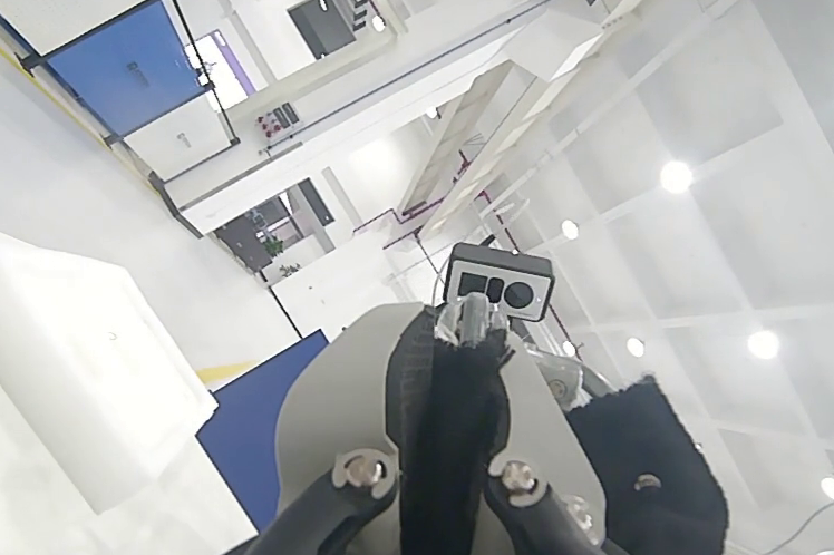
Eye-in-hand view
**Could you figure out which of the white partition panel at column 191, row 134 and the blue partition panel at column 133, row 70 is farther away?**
white partition panel

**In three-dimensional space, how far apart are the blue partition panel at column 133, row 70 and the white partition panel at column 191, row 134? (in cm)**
88.3

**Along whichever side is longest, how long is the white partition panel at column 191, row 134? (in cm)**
82.7

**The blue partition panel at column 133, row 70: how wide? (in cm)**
87.8

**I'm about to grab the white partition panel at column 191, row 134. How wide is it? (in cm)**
53.1

